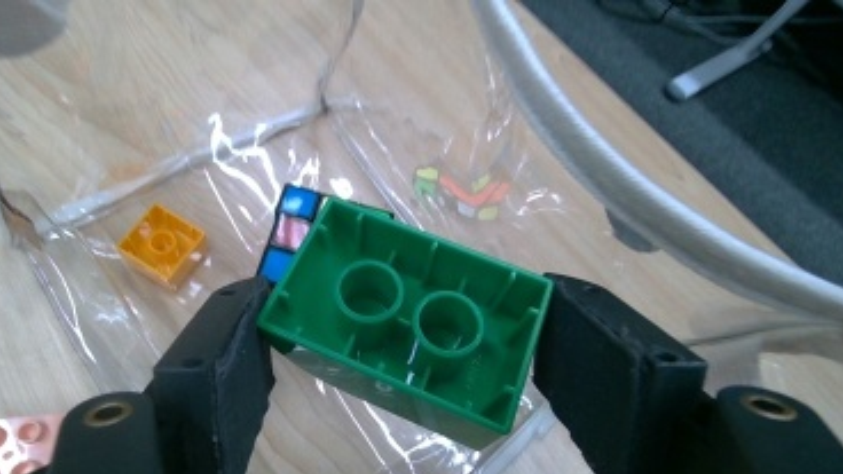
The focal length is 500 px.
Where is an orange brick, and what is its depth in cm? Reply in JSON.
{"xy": [163, 243], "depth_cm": 25.6}
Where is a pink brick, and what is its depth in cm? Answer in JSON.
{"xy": [3, 447], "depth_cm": 20.4}
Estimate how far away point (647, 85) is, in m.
1.417
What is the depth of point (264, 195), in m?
0.299
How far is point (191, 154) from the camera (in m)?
0.297
